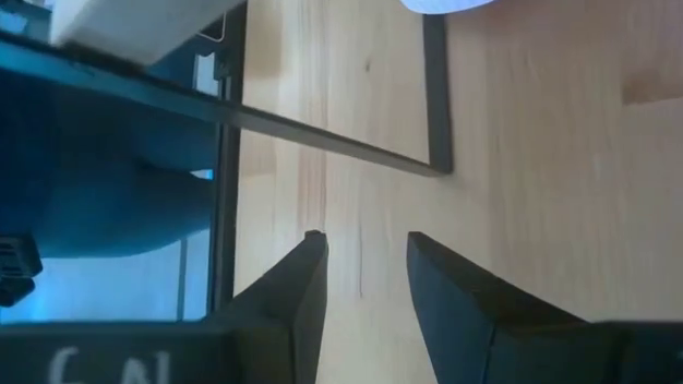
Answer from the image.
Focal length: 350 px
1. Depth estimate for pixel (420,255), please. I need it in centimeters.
9.3 cm
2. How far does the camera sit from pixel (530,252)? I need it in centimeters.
14.1 cm
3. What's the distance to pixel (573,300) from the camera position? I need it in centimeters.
13.0 cm
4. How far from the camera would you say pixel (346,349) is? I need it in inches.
7.7 in
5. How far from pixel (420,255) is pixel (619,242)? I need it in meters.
0.084 m
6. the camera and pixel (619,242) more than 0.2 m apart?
no
